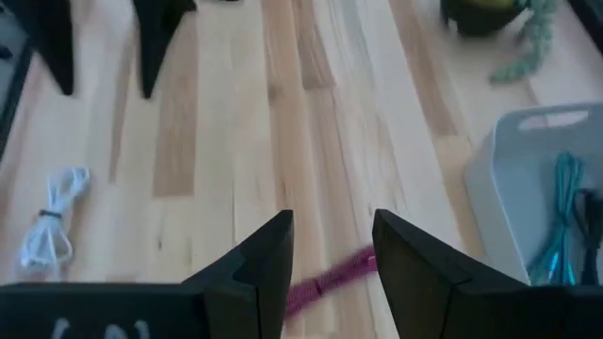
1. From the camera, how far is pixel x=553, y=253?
Roughly 0.271 m.
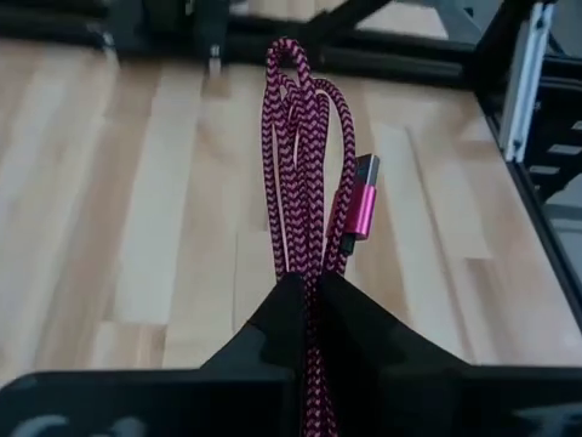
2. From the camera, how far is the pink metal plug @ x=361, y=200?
Roughly 0.110 m.
